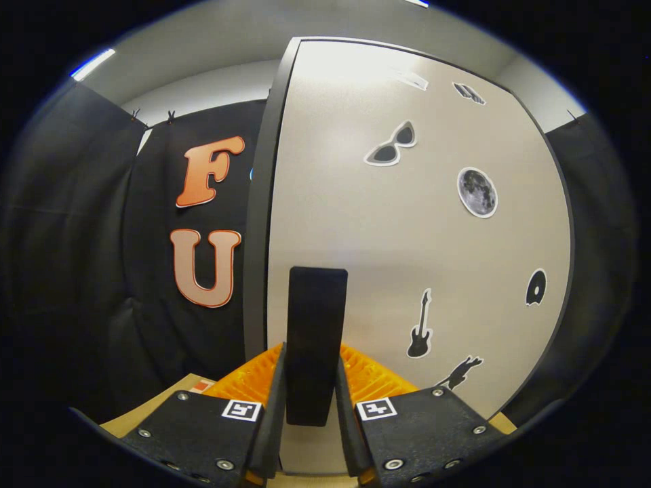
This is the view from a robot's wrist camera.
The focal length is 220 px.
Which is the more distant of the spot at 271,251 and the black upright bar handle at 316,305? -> spot at 271,251
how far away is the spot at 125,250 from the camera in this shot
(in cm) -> 61.6
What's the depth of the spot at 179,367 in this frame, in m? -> 0.649
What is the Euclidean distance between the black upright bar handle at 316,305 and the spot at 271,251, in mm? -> 68
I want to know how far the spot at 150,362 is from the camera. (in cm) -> 57.0
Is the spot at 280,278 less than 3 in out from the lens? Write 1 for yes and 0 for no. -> 0
